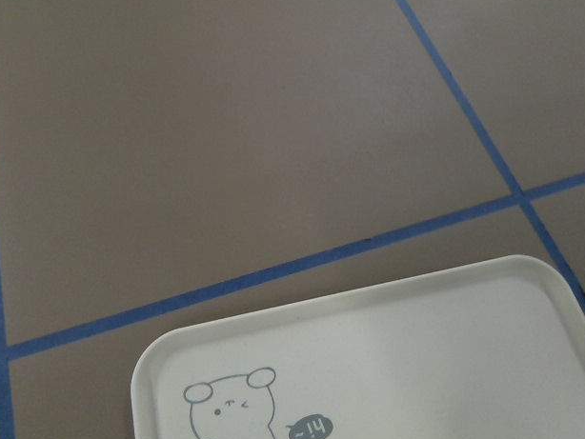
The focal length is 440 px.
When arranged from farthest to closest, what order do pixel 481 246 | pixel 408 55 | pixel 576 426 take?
pixel 408 55, pixel 481 246, pixel 576 426

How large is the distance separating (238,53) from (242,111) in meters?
0.07

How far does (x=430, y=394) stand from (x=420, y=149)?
194 mm

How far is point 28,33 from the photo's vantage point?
1.333 feet

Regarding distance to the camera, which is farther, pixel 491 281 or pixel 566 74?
pixel 566 74

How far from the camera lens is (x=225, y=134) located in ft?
1.22

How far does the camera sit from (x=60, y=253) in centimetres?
32.1

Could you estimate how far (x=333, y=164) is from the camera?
36.4 centimetres

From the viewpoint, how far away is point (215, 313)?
0.31 m

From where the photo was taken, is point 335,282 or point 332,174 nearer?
point 335,282

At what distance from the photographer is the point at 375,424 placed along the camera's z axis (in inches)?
11.15

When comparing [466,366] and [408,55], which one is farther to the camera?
[408,55]

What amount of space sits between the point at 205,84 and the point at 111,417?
272mm

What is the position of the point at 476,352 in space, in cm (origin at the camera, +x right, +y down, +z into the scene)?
(12.8, 9.3, 30.6)

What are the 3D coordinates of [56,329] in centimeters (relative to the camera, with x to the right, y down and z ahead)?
(-15.9, 7.4, 29.9)

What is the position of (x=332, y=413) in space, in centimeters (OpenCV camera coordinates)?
(2.6, 12.6, 28.4)

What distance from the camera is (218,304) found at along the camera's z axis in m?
0.31

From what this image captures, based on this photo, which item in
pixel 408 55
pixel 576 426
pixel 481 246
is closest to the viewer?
pixel 576 426

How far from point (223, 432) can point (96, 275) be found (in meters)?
0.14

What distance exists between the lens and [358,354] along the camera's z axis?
0.30 m

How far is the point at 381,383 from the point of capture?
294 millimetres

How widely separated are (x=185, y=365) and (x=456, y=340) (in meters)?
0.19
